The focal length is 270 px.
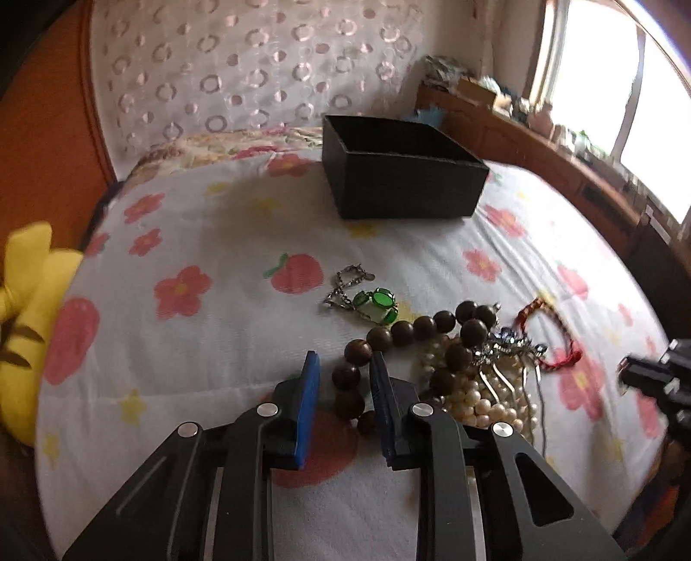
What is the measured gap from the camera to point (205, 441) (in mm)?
61

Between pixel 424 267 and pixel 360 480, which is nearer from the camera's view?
pixel 360 480

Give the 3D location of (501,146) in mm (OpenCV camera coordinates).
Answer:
(934, -878, 1207)

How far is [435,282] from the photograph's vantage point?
0.17 metres

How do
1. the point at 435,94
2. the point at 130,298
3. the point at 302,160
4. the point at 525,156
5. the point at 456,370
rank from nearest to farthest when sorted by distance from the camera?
the point at 456,370, the point at 130,298, the point at 302,160, the point at 525,156, the point at 435,94

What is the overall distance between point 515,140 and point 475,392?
5.330ft

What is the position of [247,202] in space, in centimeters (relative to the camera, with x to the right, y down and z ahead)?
(-8.7, -8.1, 21.6)

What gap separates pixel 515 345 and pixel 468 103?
188.5cm

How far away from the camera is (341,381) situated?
4.63 inches

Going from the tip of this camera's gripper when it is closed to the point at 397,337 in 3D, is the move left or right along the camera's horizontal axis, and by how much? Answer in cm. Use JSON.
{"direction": "right", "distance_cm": 2.8}

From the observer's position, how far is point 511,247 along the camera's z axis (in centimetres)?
21.2

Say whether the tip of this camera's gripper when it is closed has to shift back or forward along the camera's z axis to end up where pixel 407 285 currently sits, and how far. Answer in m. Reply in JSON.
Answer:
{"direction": "forward", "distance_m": 0.039}

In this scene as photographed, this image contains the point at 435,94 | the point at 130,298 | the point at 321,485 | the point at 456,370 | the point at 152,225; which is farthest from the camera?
the point at 435,94

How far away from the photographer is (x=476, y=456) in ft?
0.20

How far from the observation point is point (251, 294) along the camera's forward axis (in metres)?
0.15

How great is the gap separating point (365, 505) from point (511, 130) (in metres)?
1.72

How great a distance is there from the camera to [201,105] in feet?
4.21

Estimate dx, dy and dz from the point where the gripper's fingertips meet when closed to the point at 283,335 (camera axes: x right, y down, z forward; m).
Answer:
(-0.033, -0.012, 0.008)

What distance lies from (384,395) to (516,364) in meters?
0.10

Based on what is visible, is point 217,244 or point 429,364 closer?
point 429,364

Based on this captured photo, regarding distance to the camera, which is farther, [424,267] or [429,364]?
[424,267]

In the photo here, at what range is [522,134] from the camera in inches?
40.60

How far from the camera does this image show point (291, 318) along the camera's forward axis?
14.6cm

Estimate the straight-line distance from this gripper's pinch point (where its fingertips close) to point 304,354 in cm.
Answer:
2.1

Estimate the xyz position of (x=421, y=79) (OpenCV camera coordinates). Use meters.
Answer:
(0.618, -1.745, 1.569)

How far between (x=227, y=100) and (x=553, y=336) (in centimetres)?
204.5

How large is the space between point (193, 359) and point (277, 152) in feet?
0.86
